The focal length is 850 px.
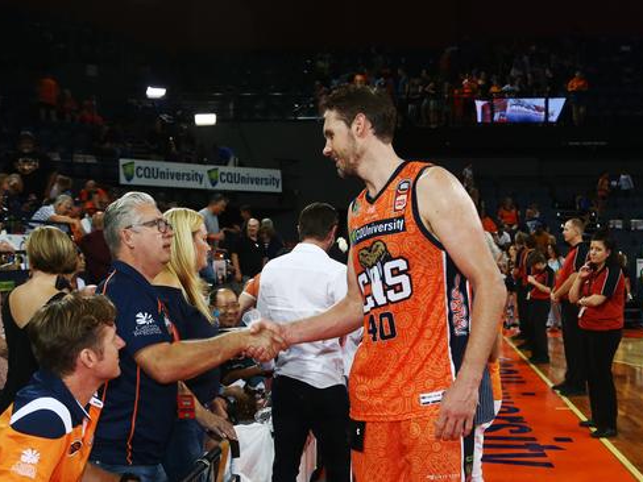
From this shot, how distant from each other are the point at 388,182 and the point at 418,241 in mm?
277

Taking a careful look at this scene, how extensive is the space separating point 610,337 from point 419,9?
1926cm

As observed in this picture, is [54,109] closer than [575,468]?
No

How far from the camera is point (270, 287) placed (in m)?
4.75

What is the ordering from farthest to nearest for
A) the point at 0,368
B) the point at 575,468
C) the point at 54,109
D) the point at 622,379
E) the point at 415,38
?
1. the point at 415,38
2. the point at 54,109
3. the point at 622,379
4. the point at 575,468
5. the point at 0,368

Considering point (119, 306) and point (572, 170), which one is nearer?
point (119, 306)

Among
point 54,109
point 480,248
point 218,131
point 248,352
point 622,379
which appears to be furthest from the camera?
point 218,131

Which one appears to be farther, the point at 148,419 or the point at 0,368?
the point at 0,368

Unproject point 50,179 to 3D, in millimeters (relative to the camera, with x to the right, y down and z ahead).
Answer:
(-3265, -739, 10178)

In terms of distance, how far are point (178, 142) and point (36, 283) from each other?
15589mm

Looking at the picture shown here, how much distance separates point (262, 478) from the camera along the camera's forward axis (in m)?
5.12

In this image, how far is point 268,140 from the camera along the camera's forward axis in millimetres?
21308

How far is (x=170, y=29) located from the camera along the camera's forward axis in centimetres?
2404

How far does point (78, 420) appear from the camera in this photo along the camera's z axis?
2507mm

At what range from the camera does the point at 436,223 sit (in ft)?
9.14

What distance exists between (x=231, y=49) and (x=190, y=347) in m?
22.5

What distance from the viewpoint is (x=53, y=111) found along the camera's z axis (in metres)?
17.6

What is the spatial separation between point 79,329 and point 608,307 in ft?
19.2

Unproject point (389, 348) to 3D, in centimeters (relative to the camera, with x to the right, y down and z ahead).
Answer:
(23, 37, 294)

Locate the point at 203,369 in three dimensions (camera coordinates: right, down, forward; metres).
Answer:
(-0.40, 0.44, 2.92)

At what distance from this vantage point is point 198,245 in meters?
4.09

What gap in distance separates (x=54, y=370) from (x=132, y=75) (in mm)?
21027

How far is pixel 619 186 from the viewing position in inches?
871
